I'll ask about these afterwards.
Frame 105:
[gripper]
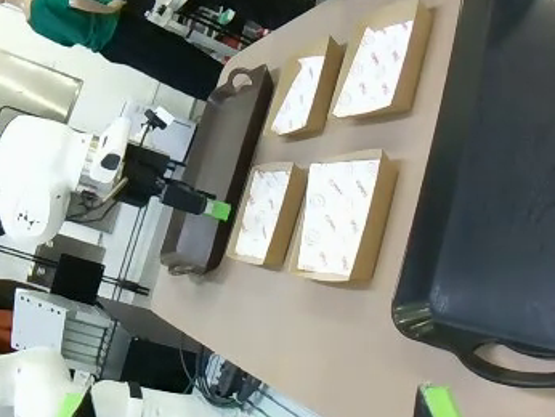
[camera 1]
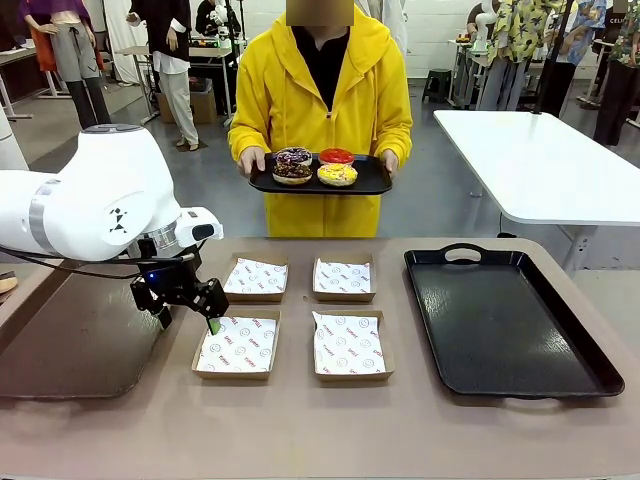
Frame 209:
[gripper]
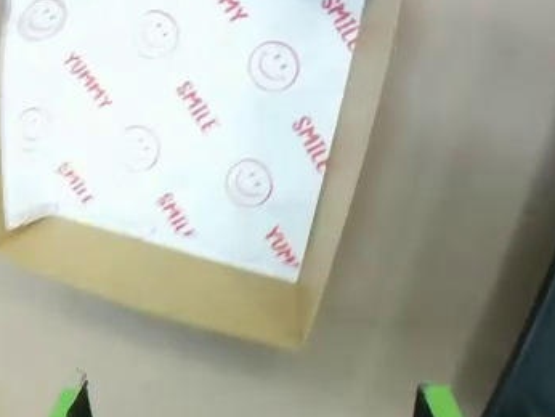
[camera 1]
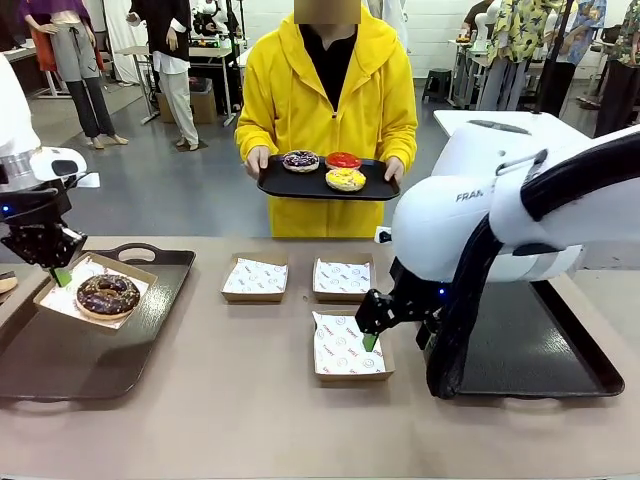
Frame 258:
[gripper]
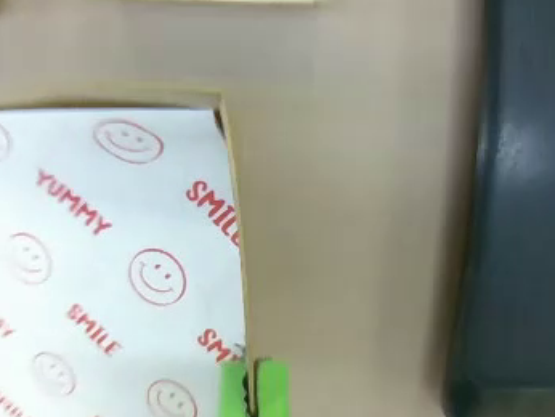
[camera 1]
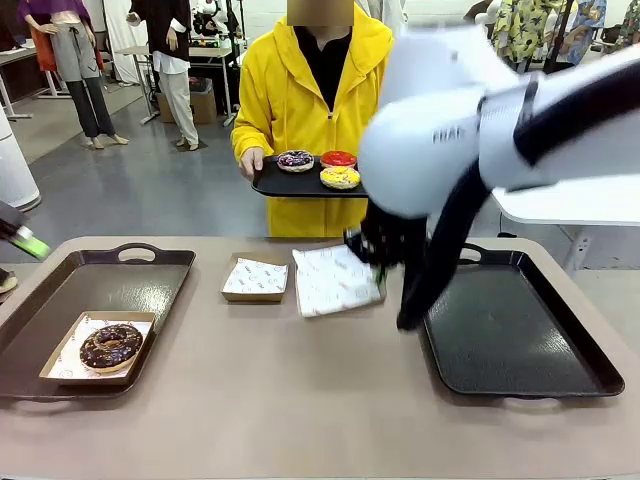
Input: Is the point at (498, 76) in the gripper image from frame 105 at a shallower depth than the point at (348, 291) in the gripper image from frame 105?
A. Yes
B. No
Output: A. Yes
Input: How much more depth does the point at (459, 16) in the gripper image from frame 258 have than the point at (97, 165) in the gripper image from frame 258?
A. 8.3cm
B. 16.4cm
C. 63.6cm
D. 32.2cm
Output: B. 16.4cm
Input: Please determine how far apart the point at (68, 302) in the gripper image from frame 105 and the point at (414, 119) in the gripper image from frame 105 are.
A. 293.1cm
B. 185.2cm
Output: B. 185.2cm
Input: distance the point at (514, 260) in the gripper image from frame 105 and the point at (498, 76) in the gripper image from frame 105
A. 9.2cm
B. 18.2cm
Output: B. 18.2cm
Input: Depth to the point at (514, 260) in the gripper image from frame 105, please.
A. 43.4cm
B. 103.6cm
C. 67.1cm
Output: A. 43.4cm
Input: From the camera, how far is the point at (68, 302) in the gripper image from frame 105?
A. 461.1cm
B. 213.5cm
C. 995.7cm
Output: B. 213.5cm
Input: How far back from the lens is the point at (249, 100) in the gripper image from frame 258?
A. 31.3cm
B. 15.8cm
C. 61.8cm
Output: A. 31.3cm
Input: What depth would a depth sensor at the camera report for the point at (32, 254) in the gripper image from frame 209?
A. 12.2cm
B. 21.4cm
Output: B. 21.4cm
